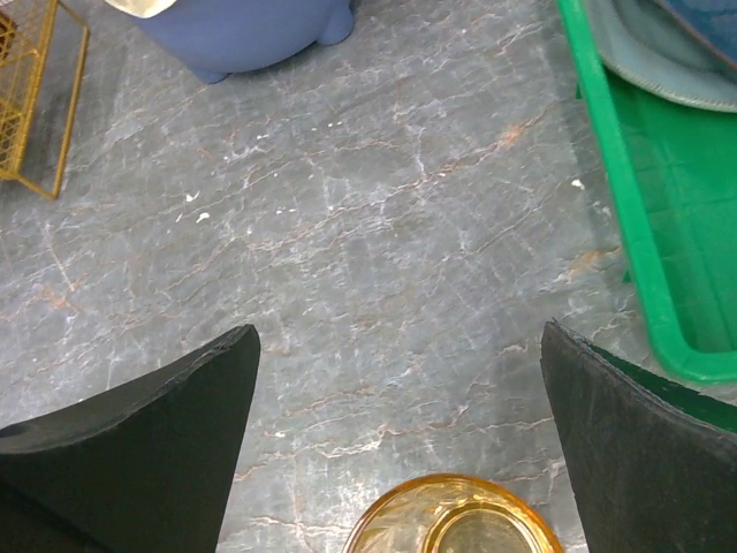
please estimate depth for the translucent amber cup at (x=453, y=524)
In millimetres, please.

243 mm

the surface at (x=351, y=122) or the surface at (x=730, y=364) nearer to camera

the surface at (x=730, y=364)

How far off is the surface at (x=238, y=493) from the translucent amber cup at (x=453, y=524) (millimetres)?

129 mm

Distance from camera to the surface at (x=238, y=493): does it exceed 400 mm? Yes or no?

no

i need the depth for the surface at (x=202, y=356)
In millimetres, please.

116 mm

Please report the distance between the lens and the surface at (x=283, y=449). In millimetres, please.

295 mm

